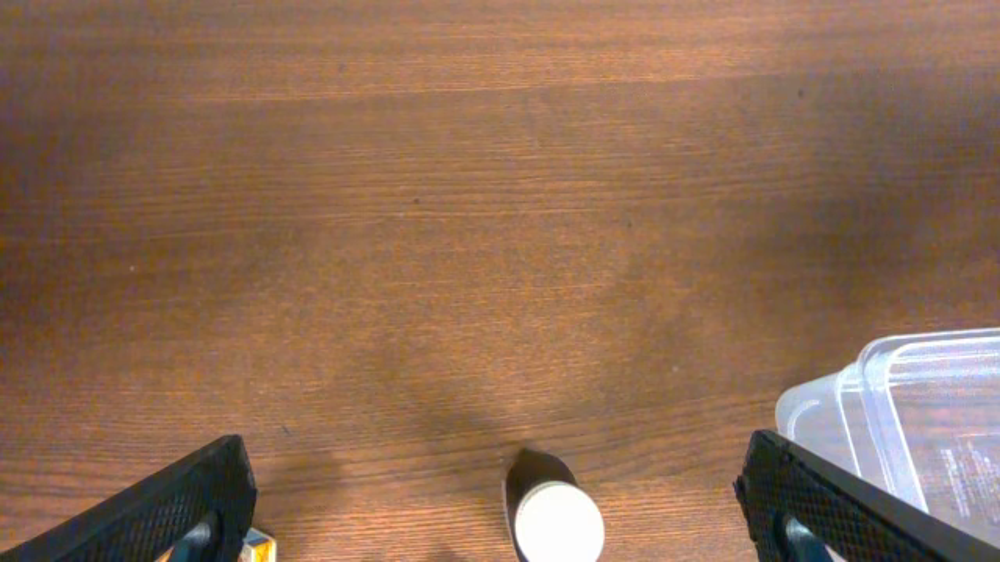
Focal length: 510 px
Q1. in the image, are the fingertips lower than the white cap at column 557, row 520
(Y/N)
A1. N.

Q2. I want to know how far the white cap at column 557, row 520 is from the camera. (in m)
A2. That's 0.176 meters.

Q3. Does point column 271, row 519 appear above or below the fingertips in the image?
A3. In the image, point column 271, row 519 is below the fingertips.

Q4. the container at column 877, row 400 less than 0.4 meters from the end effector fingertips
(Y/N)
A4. Y

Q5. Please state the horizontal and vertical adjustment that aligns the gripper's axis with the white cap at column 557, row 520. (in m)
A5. Shift it 0.020 meters right and 0.080 meters down.

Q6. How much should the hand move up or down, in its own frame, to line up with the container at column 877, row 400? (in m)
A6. Go 0.069 meters down.

